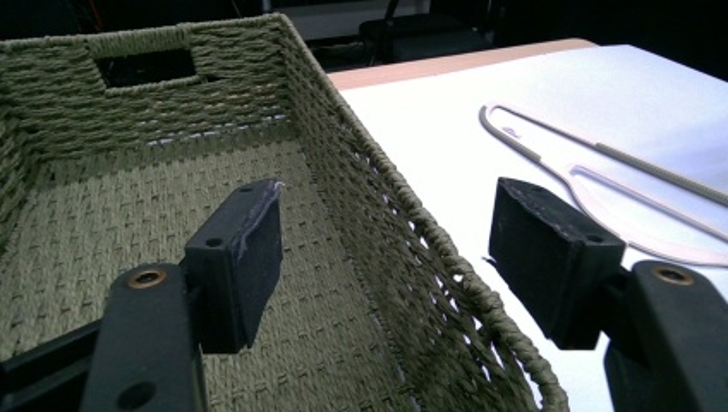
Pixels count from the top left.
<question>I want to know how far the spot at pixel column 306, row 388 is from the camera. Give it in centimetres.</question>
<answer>21.7 centimetres</answer>
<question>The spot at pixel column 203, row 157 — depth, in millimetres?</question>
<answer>377 millimetres</answer>
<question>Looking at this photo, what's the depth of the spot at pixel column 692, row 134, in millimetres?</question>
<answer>445 millimetres</answer>
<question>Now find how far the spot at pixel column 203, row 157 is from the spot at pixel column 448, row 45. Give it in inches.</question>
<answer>38.4 inches</answer>
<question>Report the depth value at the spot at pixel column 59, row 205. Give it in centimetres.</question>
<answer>32.2 centimetres</answer>
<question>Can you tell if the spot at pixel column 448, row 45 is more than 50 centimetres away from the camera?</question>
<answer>yes</answer>
